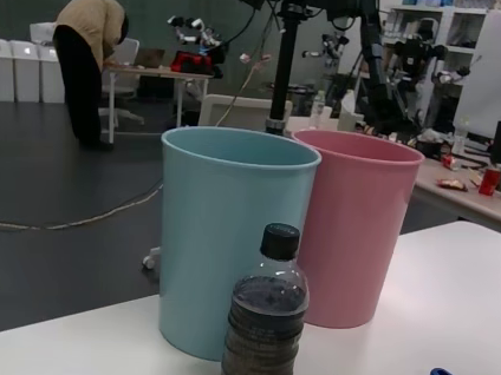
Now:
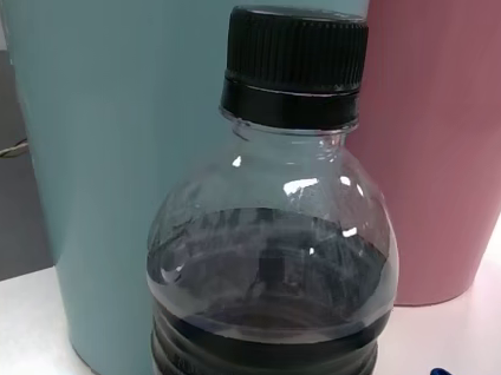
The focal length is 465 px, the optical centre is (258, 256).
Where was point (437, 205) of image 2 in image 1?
[347, 274]
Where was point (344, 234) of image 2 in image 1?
[292, 287]
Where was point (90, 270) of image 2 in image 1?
[189, 297]
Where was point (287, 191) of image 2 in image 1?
[277, 274]
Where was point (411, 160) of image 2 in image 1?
[333, 253]
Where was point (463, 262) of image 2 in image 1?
[364, 304]
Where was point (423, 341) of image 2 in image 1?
[340, 343]
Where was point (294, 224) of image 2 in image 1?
[278, 283]
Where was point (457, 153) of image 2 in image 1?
[355, 251]
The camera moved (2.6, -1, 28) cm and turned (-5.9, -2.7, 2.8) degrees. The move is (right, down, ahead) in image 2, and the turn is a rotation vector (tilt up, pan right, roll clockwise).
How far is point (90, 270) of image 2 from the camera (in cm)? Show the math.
Match in image 1: (189, 297)
Lens distortion: small
With the camera's turn undone = (189, 297) rotated by (5.9, 2.7, -2.8) degrees = (212, 252)
Disparity in x = 212 − 90 = 122 px
Pixels from centre = 212 − 258 = -46 px
Depth = (focal length × move right − pixels from centre × move ahead) ÷ disparity = (465 × 2.6 − (-46) × 28) ÷ 122 = (1209 − (-1288)) ÷ 122 = 2497 ÷ 122 = 20.5 cm
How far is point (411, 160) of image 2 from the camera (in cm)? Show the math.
Match in image 1: (333, 253)
Lens distortion: small
With the camera's turn undone = (333, 253) rotated by (5.9, 2.7, -2.8) degrees = (355, 200)
Disparity in x = 355 − 411 = -56 px
Pixels from centre = 355 − 258 = 97 px
Depth = (focal length × move right − pixels from centre × move ahead) ÷ disparity = (465 × 2.6 − 97 × 28) ÷ (-56) = (1209 − 2716) ÷ (-56) = -1507 ÷ (-56) = 26.9 cm
